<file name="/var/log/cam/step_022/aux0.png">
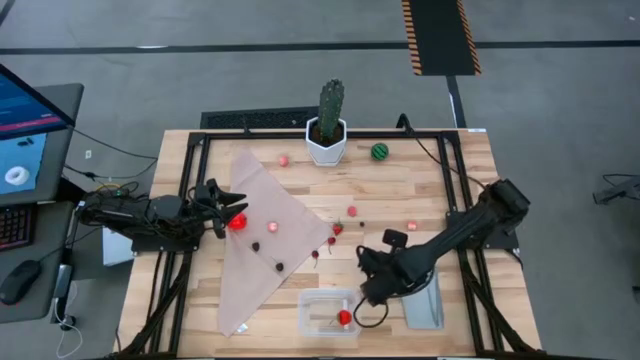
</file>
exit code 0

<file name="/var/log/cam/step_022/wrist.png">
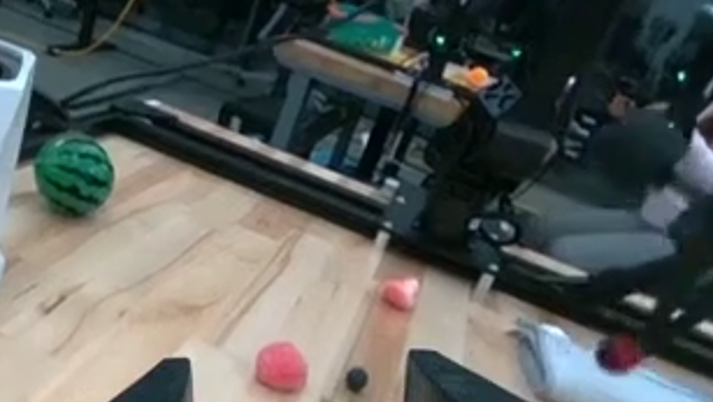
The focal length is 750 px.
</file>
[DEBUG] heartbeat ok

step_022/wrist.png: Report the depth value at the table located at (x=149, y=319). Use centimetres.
Approximately 46.7 cm.
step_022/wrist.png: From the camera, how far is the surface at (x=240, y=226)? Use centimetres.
Approximately 67.4 cm.
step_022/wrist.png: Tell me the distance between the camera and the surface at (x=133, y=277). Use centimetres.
Approximately 50.8 cm.
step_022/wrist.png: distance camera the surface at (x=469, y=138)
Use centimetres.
Approximately 74.9 cm.
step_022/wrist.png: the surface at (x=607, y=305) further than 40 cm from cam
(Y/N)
Y.
